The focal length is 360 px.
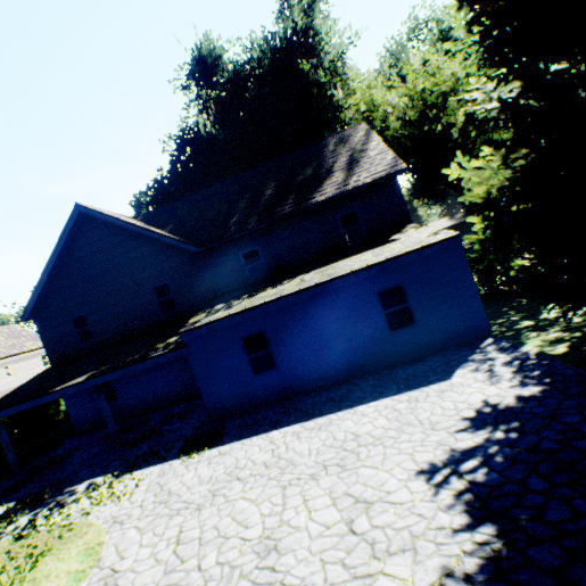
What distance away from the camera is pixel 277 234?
17711 mm

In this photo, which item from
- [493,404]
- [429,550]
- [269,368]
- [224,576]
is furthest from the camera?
[269,368]

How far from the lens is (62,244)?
18.4 metres

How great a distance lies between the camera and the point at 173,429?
44.9 ft

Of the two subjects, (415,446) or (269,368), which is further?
(269,368)

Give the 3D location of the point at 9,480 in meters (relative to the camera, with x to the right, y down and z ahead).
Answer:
(-11.80, 7.81, 14.39)

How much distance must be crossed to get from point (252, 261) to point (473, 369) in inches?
803

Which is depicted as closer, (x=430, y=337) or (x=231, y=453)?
(x=231, y=453)

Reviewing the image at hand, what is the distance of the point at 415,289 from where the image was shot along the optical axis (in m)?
12.4

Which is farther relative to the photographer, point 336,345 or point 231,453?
point 336,345

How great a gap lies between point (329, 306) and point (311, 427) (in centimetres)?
445

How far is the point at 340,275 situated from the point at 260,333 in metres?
3.62

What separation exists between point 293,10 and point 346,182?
19476 millimetres

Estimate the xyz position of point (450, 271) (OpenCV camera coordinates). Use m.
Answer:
(5.12, -0.70, 12.24)

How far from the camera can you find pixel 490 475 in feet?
18.3

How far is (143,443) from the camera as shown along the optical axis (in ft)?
43.4

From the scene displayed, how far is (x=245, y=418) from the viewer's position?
1213 cm

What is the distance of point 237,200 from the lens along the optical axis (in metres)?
20.2

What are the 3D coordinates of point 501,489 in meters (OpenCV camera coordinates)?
(2.91, 2.77, 5.20)

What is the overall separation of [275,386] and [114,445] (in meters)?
7.32

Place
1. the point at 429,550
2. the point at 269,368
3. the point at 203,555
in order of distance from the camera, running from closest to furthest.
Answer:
the point at 429,550 < the point at 203,555 < the point at 269,368

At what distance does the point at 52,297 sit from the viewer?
1904 centimetres

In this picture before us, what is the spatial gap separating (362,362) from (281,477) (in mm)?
5976
